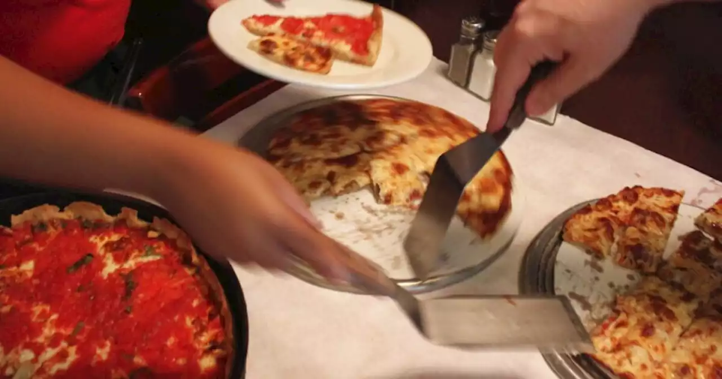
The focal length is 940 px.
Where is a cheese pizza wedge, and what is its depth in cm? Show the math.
Position in the image: (627, 226)
Edges: (564, 239), (677, 214)
Apparent size = sqrt((677 - 564)^2 + (239 - 214)^2) = 116 px
Physical size ≈ 12.5 cm
Depth = focal length * physical size / apparent size = 940 * 12.5 / 116 = 101.3 cm
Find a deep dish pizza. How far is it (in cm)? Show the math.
Position in the image: (386, 157)
Edges: (273, 135), (510, 183)
Apparent size = sqrt((510 - 273)^2 + (183 - 135)^2) = 242 px
Physical size ≈ 28.9 cm
Depth = focal length * physical size / apparent size = 940 * 28.9 / 242 = 112.3 cm
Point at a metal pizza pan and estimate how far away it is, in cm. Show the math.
Position in the image: (387, 222)
Edges: (240, 140), (480, 270)
Apparent size = sqrt((480 - 240)^2 + (270 - 140)^2) = 273 px
Physical size ≈ 30.2 cm
Depth = focal length * physical size / apparent size = 940 * 30.2 / 273 = 104.0 cm
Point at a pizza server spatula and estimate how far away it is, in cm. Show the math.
Position in the image: (480, 316)
Edges: (350, 283), (590, 342)
Apparent size = sqrt((590 - 350)^2 + (342 - 283)^2) = 247 px
Physical size ≈ 21.9 cm
Depth = focal length * physical size / apparent size = 940 * 21.9 / 247 = 83.3 cm
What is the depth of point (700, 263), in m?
0.993
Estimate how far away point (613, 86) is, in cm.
122.2
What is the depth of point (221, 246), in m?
0.711
